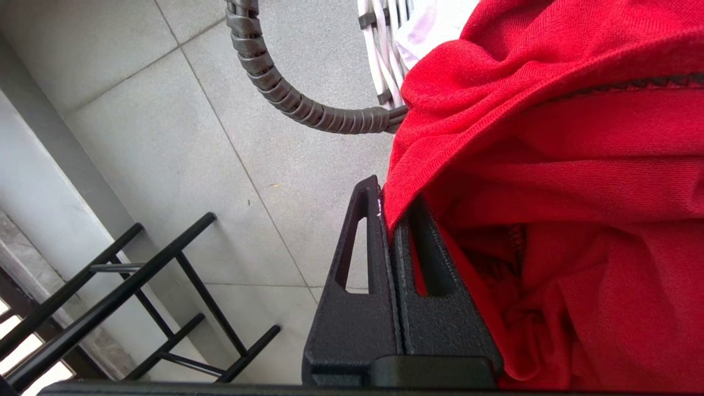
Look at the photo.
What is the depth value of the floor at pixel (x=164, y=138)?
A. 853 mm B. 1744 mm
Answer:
A.
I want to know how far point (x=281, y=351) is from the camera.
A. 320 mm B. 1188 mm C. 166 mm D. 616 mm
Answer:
B.
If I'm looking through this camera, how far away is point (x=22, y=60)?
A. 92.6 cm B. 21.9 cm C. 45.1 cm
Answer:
A.
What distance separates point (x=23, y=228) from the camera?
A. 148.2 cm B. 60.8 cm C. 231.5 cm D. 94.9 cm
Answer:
D.
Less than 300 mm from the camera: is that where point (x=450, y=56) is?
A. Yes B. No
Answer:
A.
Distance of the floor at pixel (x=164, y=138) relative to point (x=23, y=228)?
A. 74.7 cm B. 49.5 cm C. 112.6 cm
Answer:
B.
